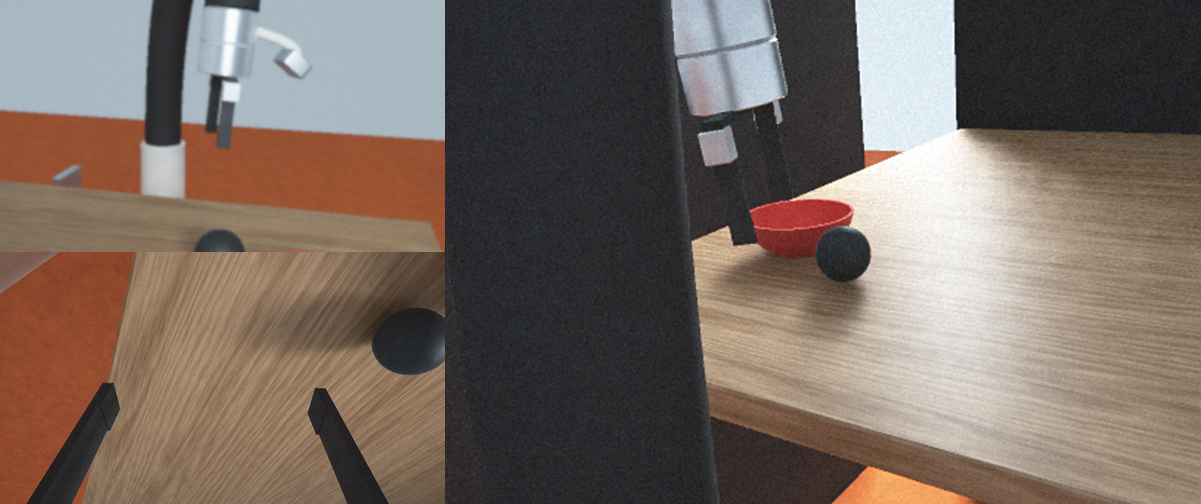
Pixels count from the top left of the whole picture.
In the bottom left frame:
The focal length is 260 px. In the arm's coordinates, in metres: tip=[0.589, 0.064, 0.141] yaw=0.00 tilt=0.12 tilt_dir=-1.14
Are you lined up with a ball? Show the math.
Ball: at (410, 341)
Spot straight below the gripper: (210, 301)
Offset right in the picture: about 0.152 m
Offset up in the picture: about -0.011 m
Picture right, in the arm's axes = (cos(yaw), sin(yaw)) = (cos(0.00), sin(0.00)) = (1.000, 0.000)
Picture up, in the arm's axes = (-sin(yaw), cos(yaw)) = (0.000, 1.000)
Move = offset right * picture right + offset up * picture up = 0.152 * (1.000, 0.000) + (-0.011) * (0.000, 1.000) = (0.152, -0.011) m
Target = tip + move = (0.589, 0.064) + (0.152, -0.011) = (0.741, 0.053) m
Distance to move = sqrt(0.152^2 + (-0.011)^2) = 0.152 m
Lined up (within 0.02 m)? 0.152 >= 0.02, so no
